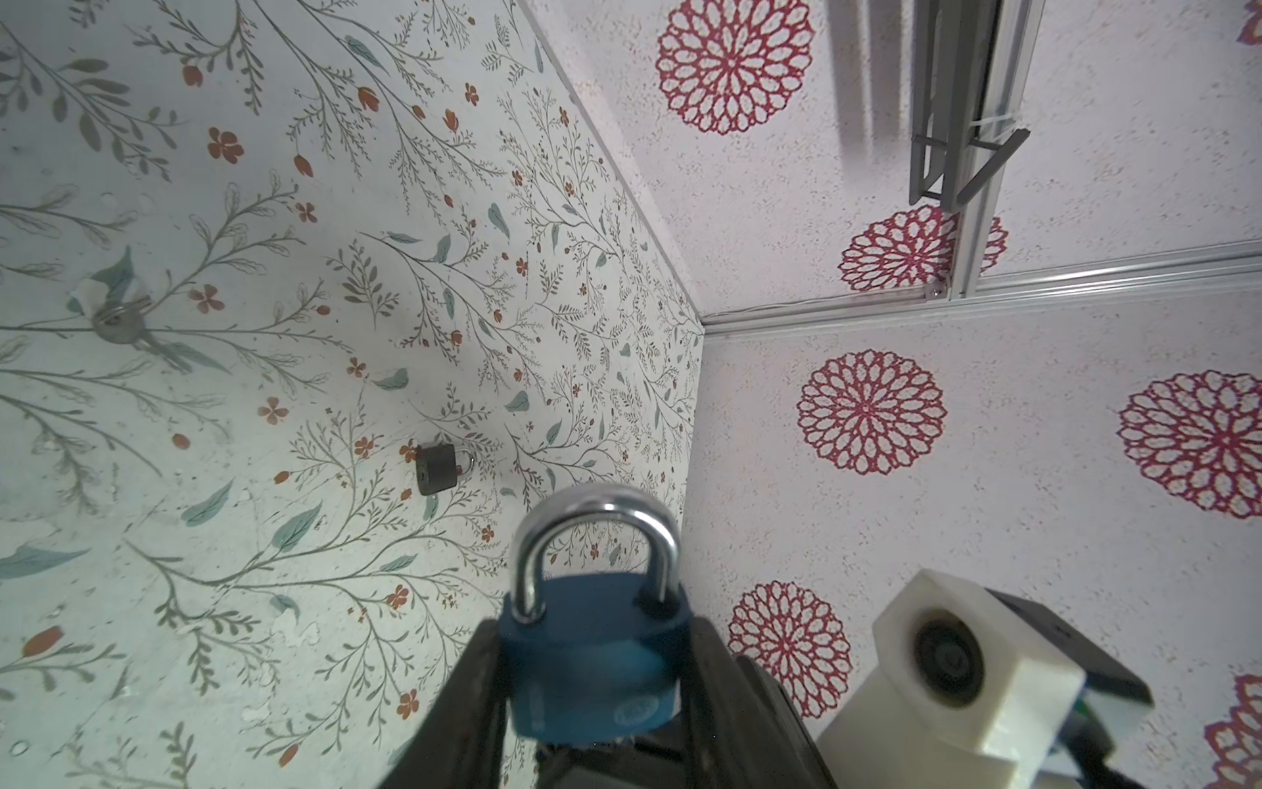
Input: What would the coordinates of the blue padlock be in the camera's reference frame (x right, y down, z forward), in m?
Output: 0.000, 0.042, 0.082
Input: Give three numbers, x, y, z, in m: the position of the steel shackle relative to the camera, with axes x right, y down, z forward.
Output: -0.002, 0.019, 0.079
